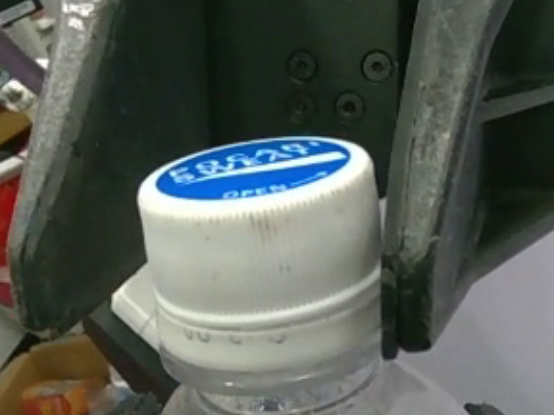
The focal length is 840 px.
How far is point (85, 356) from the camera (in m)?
1.628
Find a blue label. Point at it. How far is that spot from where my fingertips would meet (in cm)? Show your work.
Where the fingertips would meet: pixel (309, 414), depth: about 14.9 cm
Blue label: pixel (268, 168), depth: about 10.2 cm
Ahead = object depth - fingertip depth = 10.2 - 14.9 = -4.7 cm
Right of the fingertips: about -0.4 cm
Down from the fingertips: about -3.6 cm
Total distance = sqrt(ahead^2 + right^2 + down^2) = sqrt((-4.7)^2 + (-0.4)^2 + (-3.6)^2) = 5.9 cm
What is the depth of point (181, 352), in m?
0.103
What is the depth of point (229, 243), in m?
0.093
